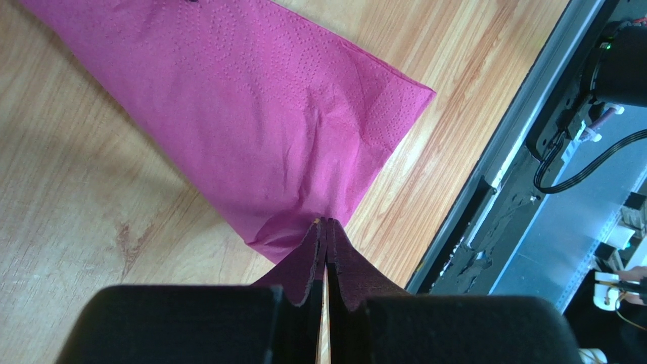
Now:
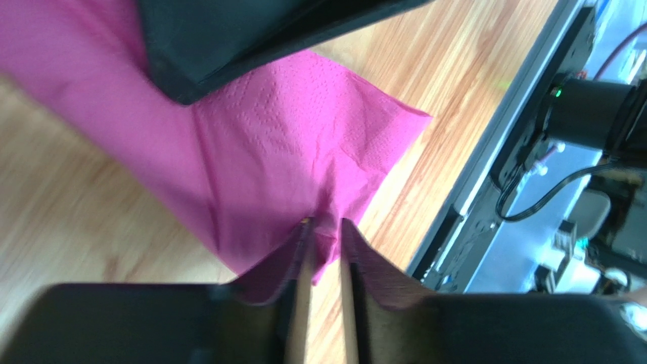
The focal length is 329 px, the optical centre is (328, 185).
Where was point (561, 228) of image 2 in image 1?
[628, 203]
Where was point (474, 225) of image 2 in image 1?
[510, 198]
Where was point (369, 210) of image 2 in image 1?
[379, 183]
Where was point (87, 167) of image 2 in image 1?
[90, 143]
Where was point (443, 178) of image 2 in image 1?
[466, 148]
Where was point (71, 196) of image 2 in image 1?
[79, 169]
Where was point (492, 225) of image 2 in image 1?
[532, 198]
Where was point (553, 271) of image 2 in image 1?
[619, 249]
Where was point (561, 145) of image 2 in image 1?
[620, 108]
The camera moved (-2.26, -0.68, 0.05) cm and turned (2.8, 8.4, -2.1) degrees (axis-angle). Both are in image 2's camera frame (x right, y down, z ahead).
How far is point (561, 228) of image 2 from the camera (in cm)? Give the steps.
Same point in image 1: (628, 203)
Lens distortion: small
With the camera's turn undone = (628, 203) rotated by (-2.8, -8.4, 2.1) degrees = (550, 225)
Shift in x = 550 − 561 = -11 px
Pixels from centre = 550 − 328 = 222 px
Depth = (focal length × move right − pixels from centre × move ahead) ÷ shift = (329 × (-2.26) − 222 × 0.05) ÷ (-11) = (-743.54 − 11.1) ÷ (-11) = -754.64 ÷ (-11) = 68.6 cm
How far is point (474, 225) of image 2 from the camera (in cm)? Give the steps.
Same point in image 1: (510, 198)
Lens distortion: small
With the camera's turn undone = (510, 198) rotated by (-2.8, -8.4, 2.1) degrees = (451, 218)
Shift in x = 451 − 474 = -23 px
Pixels from centre = 451 − 328 = 123 px
Depth = (focal length × move right − pixels from centre × move ahead) ÷ shift = (329 × (-2.26) − 123 × 0.05) ÷ (-23) = (-743.54 − 6.15) ÷ (-23) = -749.69 ÷ (-23) = 32.6 cm
